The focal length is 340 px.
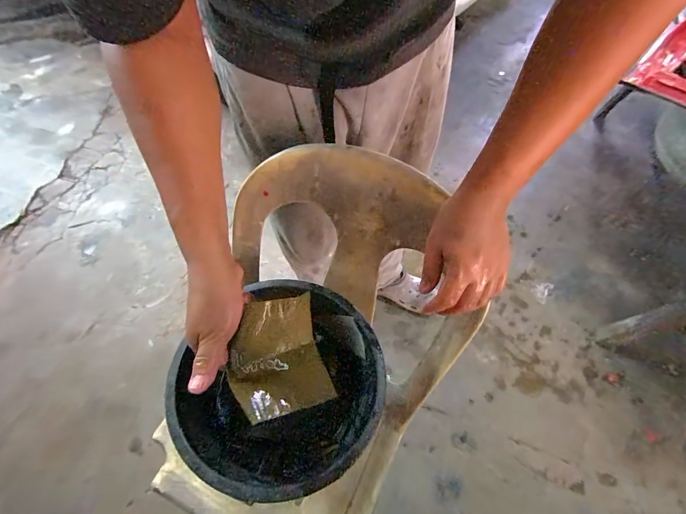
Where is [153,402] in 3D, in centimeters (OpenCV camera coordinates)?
(-54.6, 42.1, 96.7)

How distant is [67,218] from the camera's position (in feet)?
4.47

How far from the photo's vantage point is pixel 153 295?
1.13m

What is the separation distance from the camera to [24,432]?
862mm

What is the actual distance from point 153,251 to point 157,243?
3.6 centimetres

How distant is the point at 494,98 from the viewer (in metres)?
2.08

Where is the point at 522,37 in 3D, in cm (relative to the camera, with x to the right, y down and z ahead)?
(119.6, -146.6, 223.1)

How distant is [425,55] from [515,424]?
986 mm

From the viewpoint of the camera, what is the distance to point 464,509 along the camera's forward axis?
856mm

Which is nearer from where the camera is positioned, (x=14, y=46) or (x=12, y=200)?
(x=12, y=200)

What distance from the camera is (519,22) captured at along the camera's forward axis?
7.382 feet

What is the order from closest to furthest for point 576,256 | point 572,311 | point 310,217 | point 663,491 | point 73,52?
point 310,217 < point 663,491 < point 572,311 < point 576,256 < point 73,52

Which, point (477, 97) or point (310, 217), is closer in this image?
point (310, 217)

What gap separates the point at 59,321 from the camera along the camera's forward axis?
3.485ft

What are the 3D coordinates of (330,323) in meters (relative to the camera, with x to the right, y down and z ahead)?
(-0.018, 0.096, 0.487)

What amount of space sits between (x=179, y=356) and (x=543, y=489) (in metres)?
0.99

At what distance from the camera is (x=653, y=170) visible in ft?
4.73

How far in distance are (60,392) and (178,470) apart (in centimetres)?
64.9

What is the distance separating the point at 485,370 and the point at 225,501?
31.72 inches

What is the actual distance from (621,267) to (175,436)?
1584 mm

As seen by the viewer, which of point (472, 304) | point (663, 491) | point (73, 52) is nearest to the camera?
point (472, 304)

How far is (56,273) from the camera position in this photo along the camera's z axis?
1.18 m

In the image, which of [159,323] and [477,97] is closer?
[159,323]
